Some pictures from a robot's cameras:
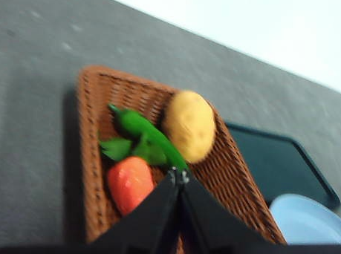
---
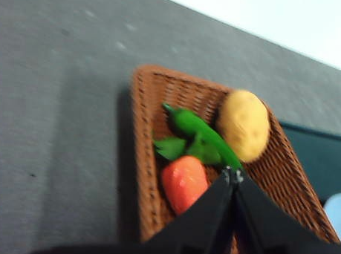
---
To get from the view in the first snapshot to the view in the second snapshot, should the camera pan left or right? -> left
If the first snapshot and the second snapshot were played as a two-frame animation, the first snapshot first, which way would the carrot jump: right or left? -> right
